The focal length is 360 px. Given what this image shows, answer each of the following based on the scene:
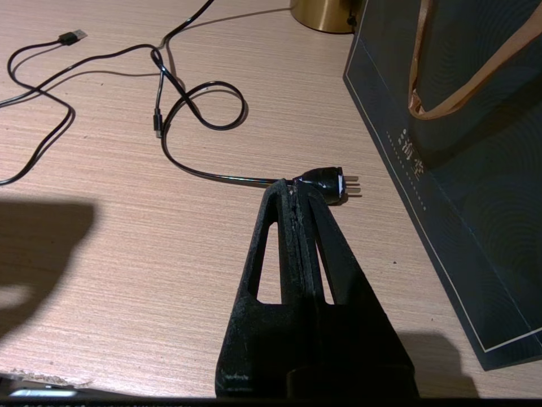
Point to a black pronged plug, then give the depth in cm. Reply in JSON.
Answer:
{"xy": [328, 183], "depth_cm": 33.1}

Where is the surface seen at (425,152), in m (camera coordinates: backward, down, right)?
(-0.303, -0.042, 0.127)

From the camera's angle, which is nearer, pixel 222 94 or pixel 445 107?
pixel 445 107

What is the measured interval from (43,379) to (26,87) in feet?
1.048

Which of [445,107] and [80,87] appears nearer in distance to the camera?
[445,107]

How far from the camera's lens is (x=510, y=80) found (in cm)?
20.9

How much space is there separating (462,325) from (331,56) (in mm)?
344

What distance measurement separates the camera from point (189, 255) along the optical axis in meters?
0.304

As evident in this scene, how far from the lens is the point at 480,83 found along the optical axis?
199 mm

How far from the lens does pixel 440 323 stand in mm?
288

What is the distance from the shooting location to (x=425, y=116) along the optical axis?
0.241 metres

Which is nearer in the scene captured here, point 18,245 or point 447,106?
point 447,106

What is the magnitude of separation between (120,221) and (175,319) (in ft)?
0.339

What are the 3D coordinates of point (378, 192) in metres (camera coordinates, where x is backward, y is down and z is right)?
(-0.355, -0.011, 0.103)

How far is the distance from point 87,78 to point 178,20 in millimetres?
154

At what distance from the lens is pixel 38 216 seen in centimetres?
31.5

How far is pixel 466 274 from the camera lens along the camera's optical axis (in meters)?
0.276

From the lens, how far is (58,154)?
353 mm
